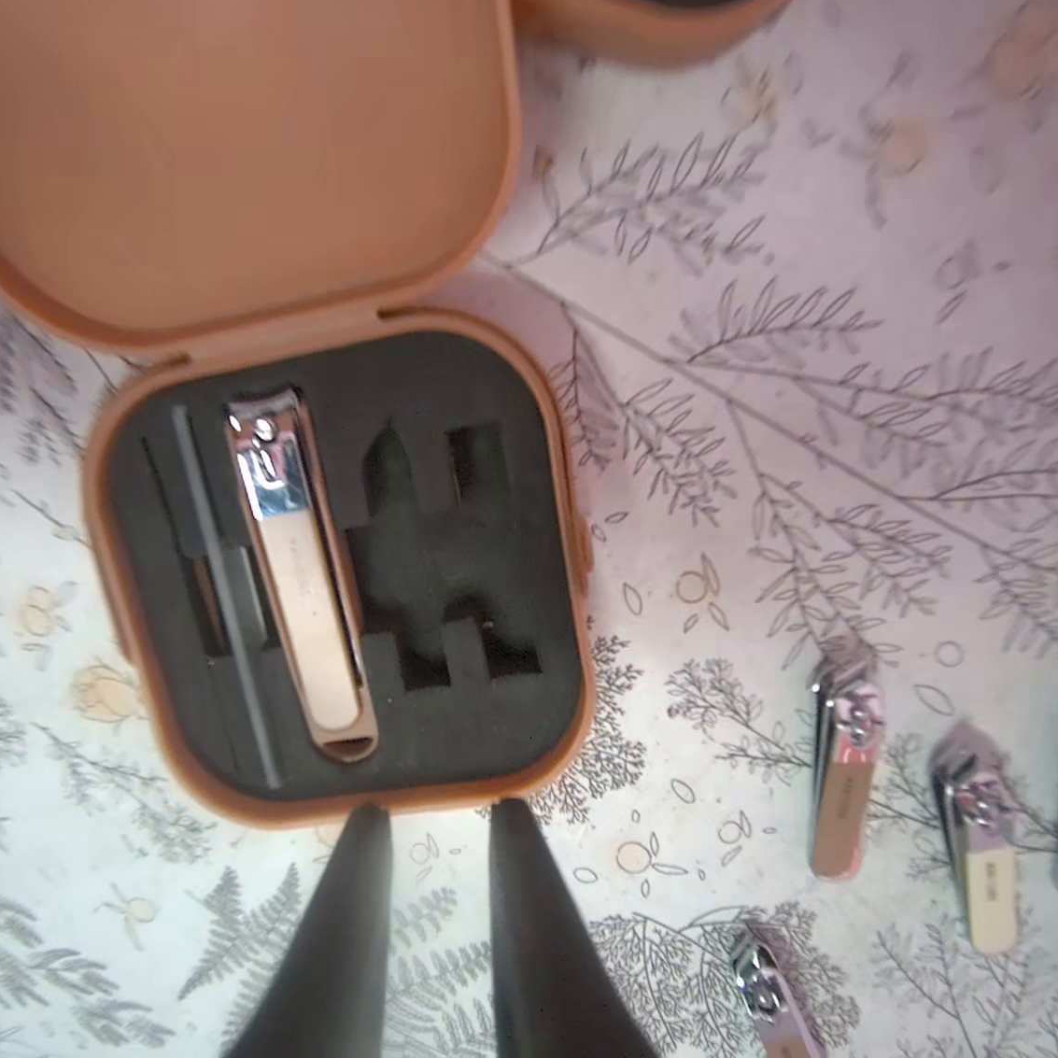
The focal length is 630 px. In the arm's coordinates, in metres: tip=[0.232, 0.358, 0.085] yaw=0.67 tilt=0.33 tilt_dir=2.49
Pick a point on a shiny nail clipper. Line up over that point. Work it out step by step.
Shiny nail clipper: at (300, 550)
Where the gripper would land: (459, 685)
Offset right in the picture ≈ -0.036 m
Offset up in the picture ≈ 0.031 m
Picture right, in the arm's axes = (cos(yaw), sin(yaw)) = (cos(0.67), sin(0.67)) = (0.784, 0.621)
Picture up, in the arm's axes = (-sin(yaw), cos(yaw)) = (-0.621, 0.784)
Move = offset right × picture right + offset up × picture up = -0.036 × (0.784, 0.621) + 0.031 × (-0.621, 0.784) = (-0.047, 0.002) m
Goal = tip + move = (0.232, 0.358) + (-0.047, 0.002) = (0.185, 0.360) m
Distance to move = √((-0.047)² + 0.002²) = 0.047 m
Already lined up (within 0.02 m)? 0.047 ≥ 0.02, so no
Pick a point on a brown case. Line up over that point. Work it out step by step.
Brown case: at (206, 137)
Where the gripper would land: (459, 685)
Offset right in the picture ≈ -0.047 m
Offset up in the picture ≈ 0.108 m
Picture right, in the arm's axes = (cos(yaw), sin(yaw)) = (cos(0.67), sin(0.67)) = (0.784, 0.621)
Picture up, in the arm's axes = (-sin(yaw), cos(yaw)) = (-0.621, 0.784)
Move = offset right × picture right + offset up × picture up = -0.047 × (0.784, 0.621) + 0.108 × (-0.621, 0.784) = (-0.104, 0.055) m
Goal = tip + move = (0.232, 0.358) + (-0.104, 0.055) = (0.128, 0.413) m
Distance to move = √((-0.104)² + 0.055²) = 0.118 m
Already lined up (within 0.02 m)? 0.118 ≥ 0.02, so no
